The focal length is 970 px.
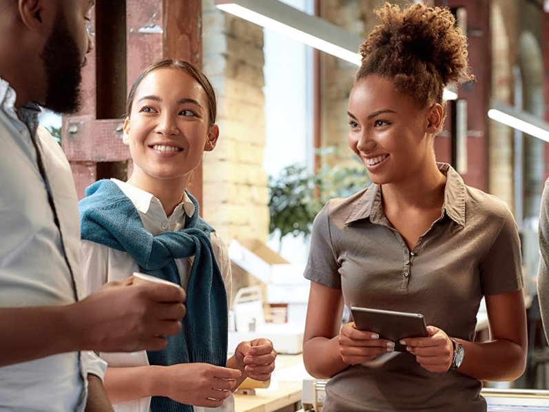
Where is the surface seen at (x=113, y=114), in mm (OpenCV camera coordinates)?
(-505, -286, 3046)

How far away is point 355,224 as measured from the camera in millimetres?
2057

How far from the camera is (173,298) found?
127 centimetres

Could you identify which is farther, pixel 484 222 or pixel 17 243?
pixel 484 222

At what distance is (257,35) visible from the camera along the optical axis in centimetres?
663

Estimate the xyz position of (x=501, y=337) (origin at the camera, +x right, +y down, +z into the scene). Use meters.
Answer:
(0.47, 0.27, 2.02)

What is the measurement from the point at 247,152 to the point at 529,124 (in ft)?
11.0

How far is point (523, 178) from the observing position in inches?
639

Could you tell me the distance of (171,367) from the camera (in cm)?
183

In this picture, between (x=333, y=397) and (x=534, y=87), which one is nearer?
(x=333, y=397)

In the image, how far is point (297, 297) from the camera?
552 cm

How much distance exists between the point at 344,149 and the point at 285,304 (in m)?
3.57

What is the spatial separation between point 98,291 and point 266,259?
4626mm

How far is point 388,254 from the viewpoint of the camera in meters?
1.99

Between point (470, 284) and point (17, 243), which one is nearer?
point (17, 243)

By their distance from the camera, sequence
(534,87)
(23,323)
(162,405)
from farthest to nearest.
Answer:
(534,87)
(162,405)
(23,323)

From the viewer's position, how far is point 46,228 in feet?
4.36

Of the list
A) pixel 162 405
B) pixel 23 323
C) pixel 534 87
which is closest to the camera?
pixel 23 323

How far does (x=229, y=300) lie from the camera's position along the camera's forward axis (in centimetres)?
215

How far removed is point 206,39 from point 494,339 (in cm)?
441

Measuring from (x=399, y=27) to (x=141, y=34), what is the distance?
3.54ft

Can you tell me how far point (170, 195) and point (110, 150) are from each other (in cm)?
91

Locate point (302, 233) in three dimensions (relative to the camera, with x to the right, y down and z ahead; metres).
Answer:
(0.21, 0.22, 7.48)
